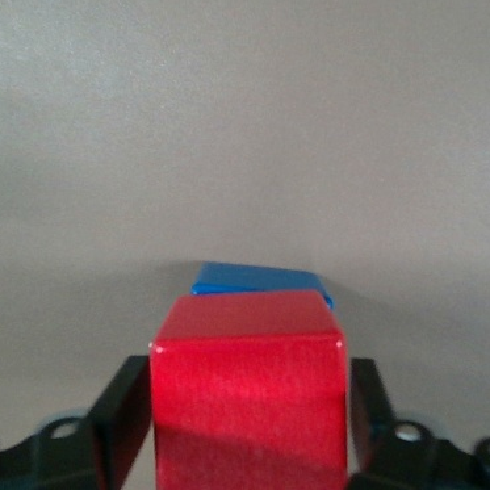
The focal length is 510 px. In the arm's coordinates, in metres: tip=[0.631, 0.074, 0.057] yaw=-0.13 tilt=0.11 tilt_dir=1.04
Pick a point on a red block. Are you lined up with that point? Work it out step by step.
Red block: at (247, 394)
Spot straight below the gripper: (254, 384)
Error right in the picture ≈ -0.001 m
Error up in the picture ≈ 0.011 m
Picture right, in the arm's axes = (cos(yaw), sin(yaw)) = (cos(-0.13), sin(-0.13)) = (0.992, -0.130)
Picture up, in the arm's axes = (-sin(yaw), cos(yaw)) = (0.130, 0.992)
Move = error right * picture right + error up * picture up = -0.001 * (0.992, -0.130) + 0.011 * (0.130, 0.992) = (0.000, 0.011) m
Goal = tip + move = (0.631, 0.074) + (0.000, 0.011) = (0.631, 0.085) m
Distance to move = sqrt(0.000^2 + 0.011^2) = 0.011 m
Lined up (within 0.02 m)? 0.011 < 0.02, so yes
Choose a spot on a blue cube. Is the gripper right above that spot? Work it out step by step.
Blue cube: at (259, 276)
Spot straight below the gripper: (254, 384)
Error right in the picture ≈ 0.001 m
Error up in the picture ≈ 0.027 m
Picture right, in the arm's axes = (cos(yaw), sin(yaw)) = (cos(-0.13), sin(-0.13)) = (0.992, -0.130)
Picture up, in the arm's axes = (-sin(yaw), cos(yaw)) = (0.130, 0.992)
Move = error right * picture right + error up * picture up = 0.001 * (0.992, -0.130) + 0.027 * (0.130, 0.992) = (0.005, 0.027) m
Goal = tip + move = (0.631, 0.074) + (0.005, 0.027) = (0.636, 0.101) m
Distance to move = sqrt(0.005^2 + 0.027^2) = 0.027 m
Lined up (within 0.02 m)? 0.027 >= 0.02, so no
